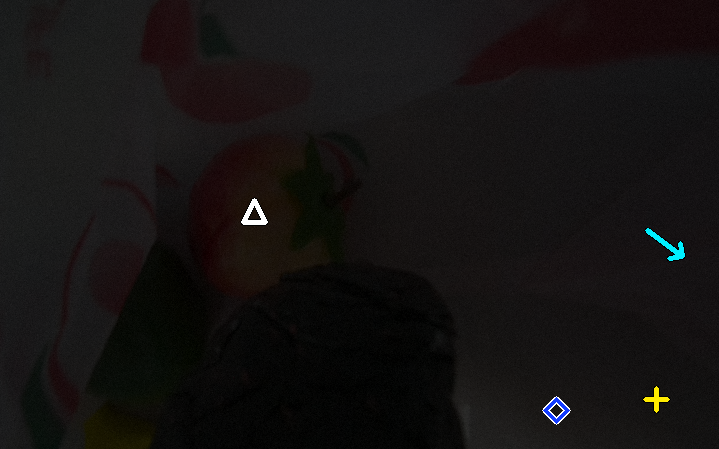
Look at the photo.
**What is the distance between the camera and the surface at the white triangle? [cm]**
13.3 cm

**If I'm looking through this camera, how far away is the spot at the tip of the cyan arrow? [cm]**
15.5 cm

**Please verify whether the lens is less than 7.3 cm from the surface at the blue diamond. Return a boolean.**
False

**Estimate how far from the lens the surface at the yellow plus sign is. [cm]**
15.1 cm

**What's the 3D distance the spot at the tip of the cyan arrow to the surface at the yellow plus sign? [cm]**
4.6 cm

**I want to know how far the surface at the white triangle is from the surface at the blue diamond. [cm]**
12.8 cm

